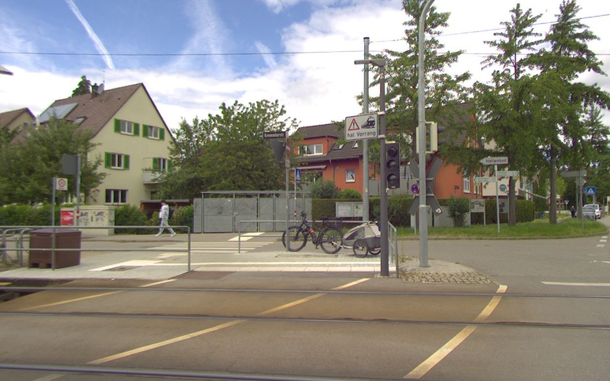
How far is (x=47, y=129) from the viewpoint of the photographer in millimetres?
28434

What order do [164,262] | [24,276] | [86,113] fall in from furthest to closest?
[86,113] > [164,262] > [24,276]

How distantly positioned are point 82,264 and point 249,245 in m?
5.87

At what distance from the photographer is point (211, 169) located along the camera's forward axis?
25.4 meters

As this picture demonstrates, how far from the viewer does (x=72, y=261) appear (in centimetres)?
977

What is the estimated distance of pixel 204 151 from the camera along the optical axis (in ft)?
90.5

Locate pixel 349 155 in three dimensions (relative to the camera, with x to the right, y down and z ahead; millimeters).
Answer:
(4069, -3031, 35532)

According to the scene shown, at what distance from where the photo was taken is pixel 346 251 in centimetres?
1131

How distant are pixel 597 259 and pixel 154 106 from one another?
35623 mm

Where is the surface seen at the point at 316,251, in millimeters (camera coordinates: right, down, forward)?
(343, 1681, 11259)

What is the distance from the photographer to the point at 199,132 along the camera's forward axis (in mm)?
28468

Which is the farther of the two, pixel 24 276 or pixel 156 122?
pixel 156 122

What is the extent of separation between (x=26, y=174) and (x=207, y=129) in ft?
37.4

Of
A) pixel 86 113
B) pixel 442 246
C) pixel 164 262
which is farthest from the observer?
pixel 86 113

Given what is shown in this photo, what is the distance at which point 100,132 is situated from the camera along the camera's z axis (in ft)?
106

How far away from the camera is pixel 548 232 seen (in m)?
17.5

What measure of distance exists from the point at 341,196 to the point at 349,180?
12.8 metres

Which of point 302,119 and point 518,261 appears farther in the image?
point 302,119

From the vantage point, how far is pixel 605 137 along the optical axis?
28450mm

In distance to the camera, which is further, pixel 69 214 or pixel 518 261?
pixel 69 214

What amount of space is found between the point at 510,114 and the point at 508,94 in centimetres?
127

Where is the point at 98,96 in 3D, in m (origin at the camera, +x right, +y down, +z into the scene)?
(-18.92, -8.33, 37.29)

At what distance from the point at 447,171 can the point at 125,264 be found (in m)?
25.4
